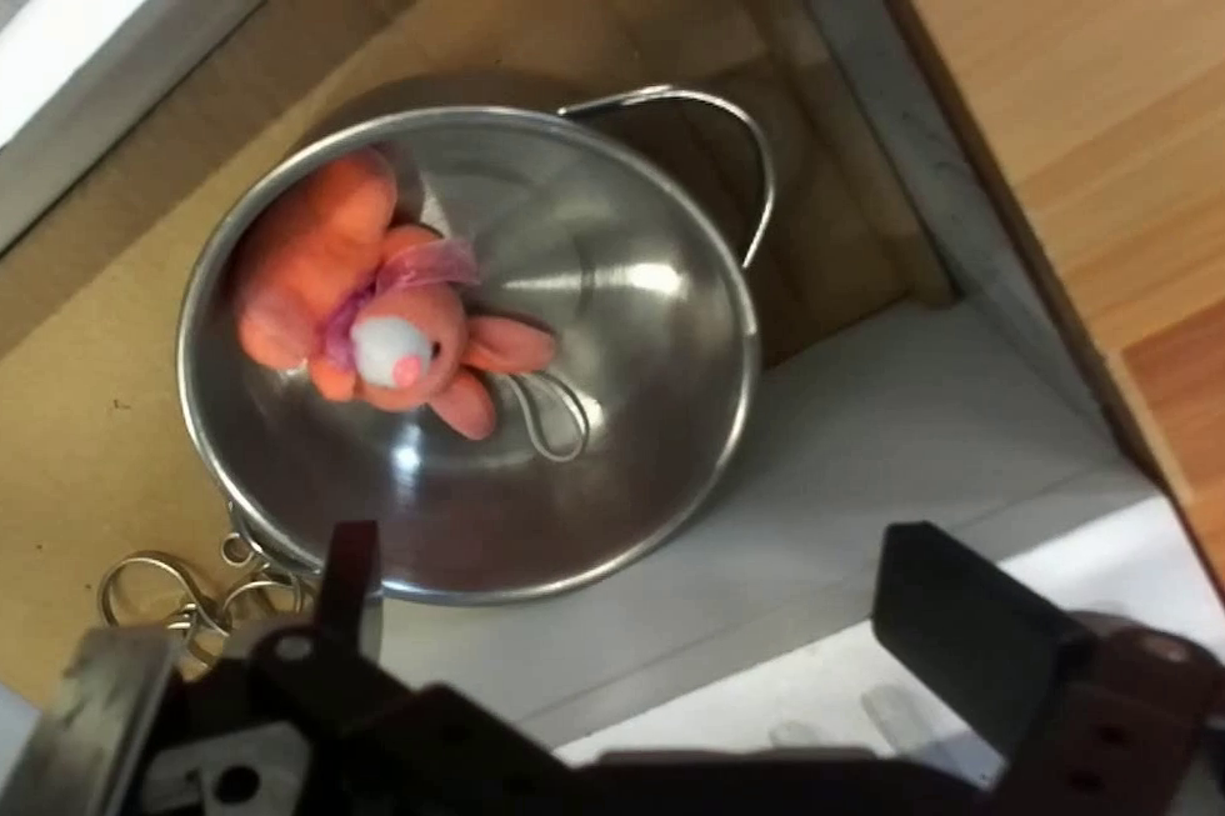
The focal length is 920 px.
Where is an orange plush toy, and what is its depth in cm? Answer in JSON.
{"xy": [346, 304], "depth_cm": 21.2}
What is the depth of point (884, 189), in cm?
20.4
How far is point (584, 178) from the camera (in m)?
0.203
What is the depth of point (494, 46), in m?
0.203
